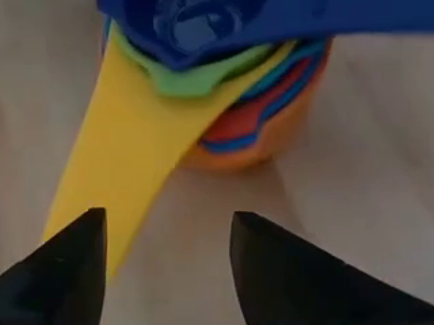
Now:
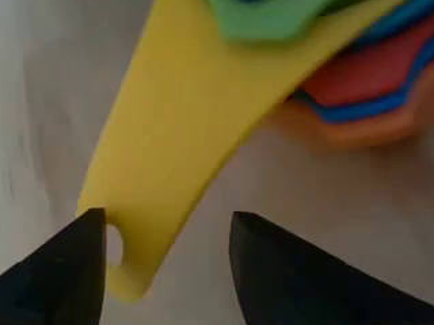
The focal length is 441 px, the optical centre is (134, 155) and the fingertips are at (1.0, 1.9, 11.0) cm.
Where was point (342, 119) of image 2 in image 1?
[219, 152]
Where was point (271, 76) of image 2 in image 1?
[190, 122]
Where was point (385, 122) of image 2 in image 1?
[245, 154]
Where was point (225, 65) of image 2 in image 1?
[158, 113]
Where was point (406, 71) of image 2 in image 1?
[257, 121]
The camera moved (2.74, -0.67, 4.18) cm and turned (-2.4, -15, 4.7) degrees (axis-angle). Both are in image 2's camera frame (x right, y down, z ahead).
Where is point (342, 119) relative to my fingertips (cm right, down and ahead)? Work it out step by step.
Match in image 1: (219, 152)
Lens distortion: small
Corrected for the turn = (219, 152) rotated by (2.4, 15, -4.7) degrees = (347, 120)
Parallax in x = 347 - 342 = 5 px, too small to triangulate
Depth by eye ~ 10.2 cm
Right of the camera = (x - centre x) * depth / focal length = (342 - 134) * 10.2 / 441 = 4.8 cm
Down from the camera = (y - centre y) * depth / focal length = (119 - 155) * 10.2 / 441 = -0.8 cm
From the fingertips = (right, down, depth) - fingertips = (4.8, -0.8, 10.2) - (1.0, 1.9, 11.0) = (3.8, -2.7, -0.8) cm
Is that point where the fingertips would close? no
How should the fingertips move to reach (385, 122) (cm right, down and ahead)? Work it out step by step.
Match in image 1: (245, 154)
Lens distortion: too large to triangulate
Depth by eye ~ 9.7 cm
Right of the camera = (x - centre x) * depth / focal length = (385 - 134) * 9.7 / 441 = 5.5 cm
Down from the camera = (y - centre y) * depth / focal length = (122 - 155) * 9.7 / 441 = -0.7 cm
From the fingertips = (right, down, depth) - fingertips = (5.5, -0.7, 9.7) - (1.0, 1.9, 11.0) = (4.5, -2.6, -1.3) cm
Is that point where the fingertips would close? no
